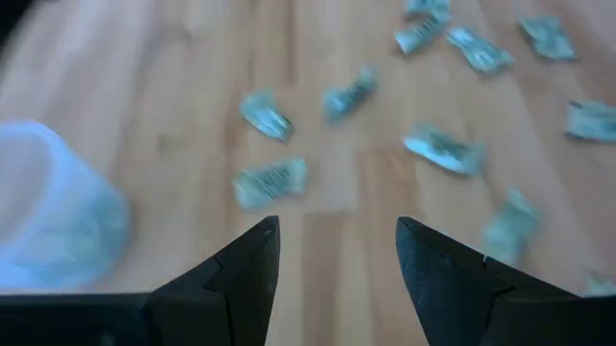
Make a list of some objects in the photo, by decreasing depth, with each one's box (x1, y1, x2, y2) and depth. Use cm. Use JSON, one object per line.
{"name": "green wrapped candy", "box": [240, 89, 294, 142], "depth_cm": 27.5}
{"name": "green wrapped candy", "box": [394, 16, 449, 54], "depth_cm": 27.4}
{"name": "green wrapped candy", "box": [323, 67, 377, 124], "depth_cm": 25.6}
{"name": "green wrapped candy", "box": [448, 27, 515, 75], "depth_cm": 25.4}
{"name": "green wrapped candy", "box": [520, 16, 578, 61], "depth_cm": 25.2}
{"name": "green wrapped candy", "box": [233, 158, 307, 210], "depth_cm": 24.1}
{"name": "green wrapped candy", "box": [403, 122, 486, 176], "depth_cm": 22.8}
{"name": "green wrapped candy", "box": [566, 102, 616, 143], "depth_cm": 21.4}
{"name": "green wrapped candy", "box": [482, 189, 538, 266], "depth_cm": 19.2}
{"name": "white plastic cup", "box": [0, 122, 129, 289], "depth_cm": 18.0}
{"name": "green wrapped candy", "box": [584, 272, 616, 297], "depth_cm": 17.5}

